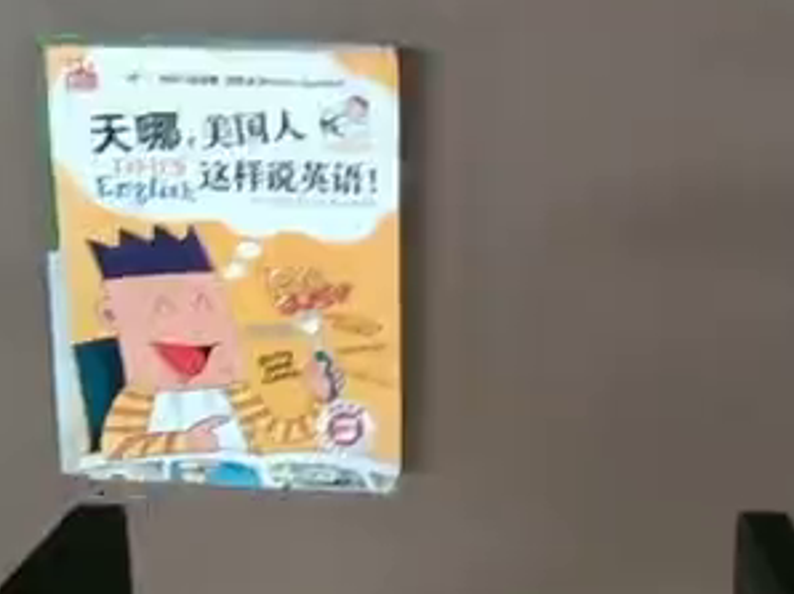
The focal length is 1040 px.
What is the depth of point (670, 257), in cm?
55.2
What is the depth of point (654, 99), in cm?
53.4
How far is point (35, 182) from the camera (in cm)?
55.1
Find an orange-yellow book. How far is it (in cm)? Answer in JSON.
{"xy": [230, 262], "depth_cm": 53.0}
